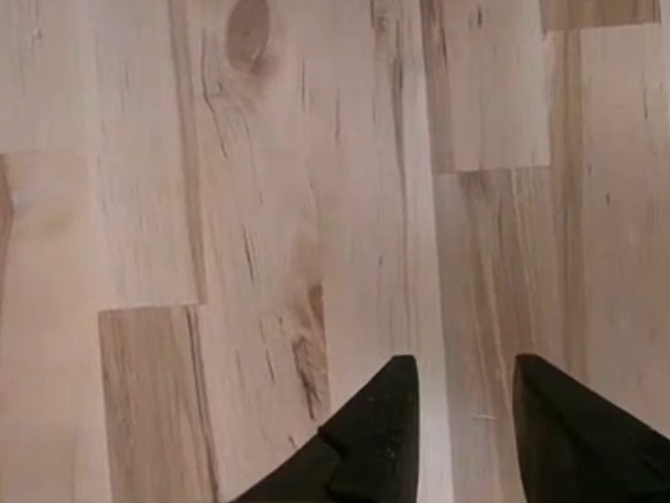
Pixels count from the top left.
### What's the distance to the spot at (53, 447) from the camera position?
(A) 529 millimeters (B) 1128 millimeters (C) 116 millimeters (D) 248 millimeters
D

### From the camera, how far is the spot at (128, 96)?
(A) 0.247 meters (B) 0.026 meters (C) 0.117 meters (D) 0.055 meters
A

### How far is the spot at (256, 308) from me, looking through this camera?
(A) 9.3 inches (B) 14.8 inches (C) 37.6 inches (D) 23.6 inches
A

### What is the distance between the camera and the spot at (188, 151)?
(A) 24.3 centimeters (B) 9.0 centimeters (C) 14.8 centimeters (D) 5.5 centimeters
A

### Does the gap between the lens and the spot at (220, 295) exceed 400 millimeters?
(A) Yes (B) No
B

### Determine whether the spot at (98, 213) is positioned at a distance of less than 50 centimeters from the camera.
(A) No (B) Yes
B

